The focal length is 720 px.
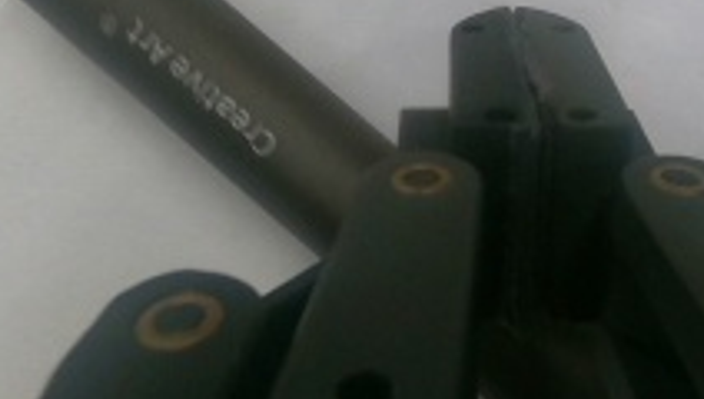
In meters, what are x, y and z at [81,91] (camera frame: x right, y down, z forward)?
(-0.041, -0.017, 0.117)

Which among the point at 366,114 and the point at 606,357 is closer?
the point at 606,357

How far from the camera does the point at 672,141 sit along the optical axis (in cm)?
10.6

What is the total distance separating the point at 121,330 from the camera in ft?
0.220

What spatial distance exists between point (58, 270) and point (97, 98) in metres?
0.027

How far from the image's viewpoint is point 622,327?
81mm

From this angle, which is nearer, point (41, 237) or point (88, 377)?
point (88, 377)

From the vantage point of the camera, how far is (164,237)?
0.378ft

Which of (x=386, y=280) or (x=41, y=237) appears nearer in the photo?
(x=386, y=280)

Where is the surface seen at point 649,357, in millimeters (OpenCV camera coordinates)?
(31, 17, 73)

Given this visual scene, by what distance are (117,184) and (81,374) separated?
5.8cm

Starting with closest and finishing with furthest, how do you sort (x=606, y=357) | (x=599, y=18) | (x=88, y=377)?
(x=88, y=377)
(x=606, y=357)
(x=599, y=18)

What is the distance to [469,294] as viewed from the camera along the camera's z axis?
64mm

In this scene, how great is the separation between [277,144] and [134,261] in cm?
3.5

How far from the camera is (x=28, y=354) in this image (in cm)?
11.7

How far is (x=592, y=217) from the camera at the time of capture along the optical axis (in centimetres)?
8.4

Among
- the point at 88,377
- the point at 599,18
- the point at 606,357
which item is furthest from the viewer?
the point at 599,18

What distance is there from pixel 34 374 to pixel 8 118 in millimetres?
39

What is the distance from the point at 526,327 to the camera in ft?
0.300

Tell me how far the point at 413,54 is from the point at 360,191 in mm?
40

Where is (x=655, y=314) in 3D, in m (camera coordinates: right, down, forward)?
(0.031, 0.012, 0.071)

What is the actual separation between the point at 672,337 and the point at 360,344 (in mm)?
30

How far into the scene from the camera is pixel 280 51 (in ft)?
0.339
